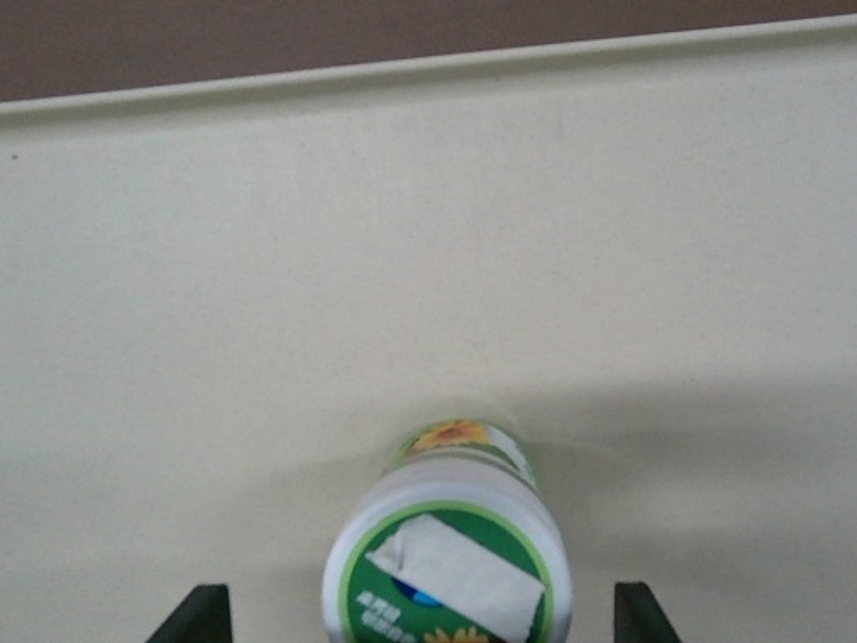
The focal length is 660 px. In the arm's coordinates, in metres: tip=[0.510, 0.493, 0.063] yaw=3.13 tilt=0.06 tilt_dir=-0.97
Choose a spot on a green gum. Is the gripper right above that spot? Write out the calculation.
Green gum: at (446, 610)
Spot straight below the gripper: (425, 588)
Error right in the picture ≈ 0.006 m
Error up in the picture ≈ 0.001 m
Picture right, in the arm's axes = (cos(yaw), sin(yaw)) = (cos(3.13), sin(3.13)) = (-1.000, 0.012)
Picture up, in the arm's axes = (-sin(yaw), cos(yaw)) = (-0.012, -1.000)
Move = error right × picture right + error up × picture up = 0.006 × (-1.000, 0.012) + 0.001 × (-0.012, -1.000) = (-0.006, -0.001) m
Target = tip + move = (0.510, 0.493) + (-0.006, -0.001) = (0.504, 0.492) m
Length of the move = √((-0.006)² + (-0.001)²) = 0.006 m
Lined up (within 0.02 m)? 0.006 < 0.02, so yes
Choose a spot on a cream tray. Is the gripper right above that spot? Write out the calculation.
Cream tray: at (798, 263)
Spot straight below the gripper: (425, 588)
Error right in the picture ≈ 0.117 m
Error up in the picture ≈ 0.079 m
Picture right, in the arm's axes = (cos(yaw), sin(yaw)) = (cos(3.13), sin(3.13)) = (-1.000, 0.012)
Picture up, in the arm's axes = (-sin(yaw), cos(yaw)) = (-0.012, -1.000)
Move = error right × picture right + error up × picture up = 0.117 × (-1.000, 0.012) + 0.079 × (-0.012, -1.000) = (-0.118, -0.078) m
Target = tip + move = (0.510, 0.493) + (-0.118, -0.078) = (0.392, 0.415) m
Length of the move = √((-0.118)² + (-0.078)²) = 0.141 m
Lined up (within 0.02 m)? 0.141 ≥ 0.02, so no
